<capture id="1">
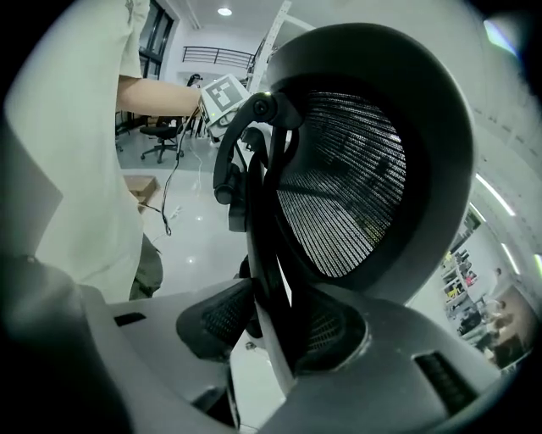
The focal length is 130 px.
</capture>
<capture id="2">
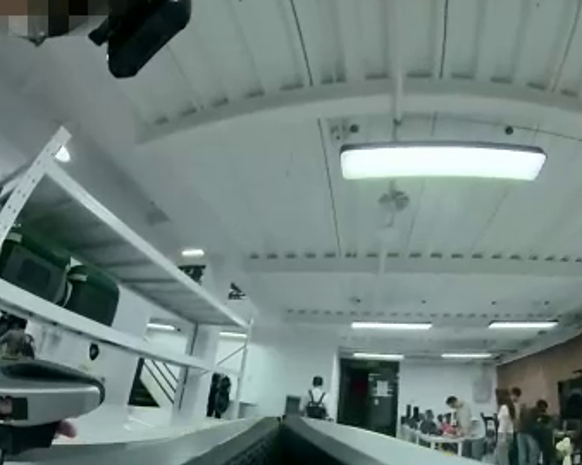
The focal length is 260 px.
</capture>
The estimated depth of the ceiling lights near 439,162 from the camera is 1361 mm.
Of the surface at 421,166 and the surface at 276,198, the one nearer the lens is the surface at 421,166.
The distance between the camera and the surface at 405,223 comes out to 2402 mm.
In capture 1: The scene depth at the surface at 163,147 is 1467 mm.
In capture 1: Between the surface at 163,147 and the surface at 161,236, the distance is 1459 mm.
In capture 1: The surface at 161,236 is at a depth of 1009 mm.
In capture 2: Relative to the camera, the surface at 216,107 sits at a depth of 1654 mm.
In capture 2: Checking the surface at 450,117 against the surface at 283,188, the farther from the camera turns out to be the surface at 283,188.
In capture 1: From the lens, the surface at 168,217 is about 1154 mm away.
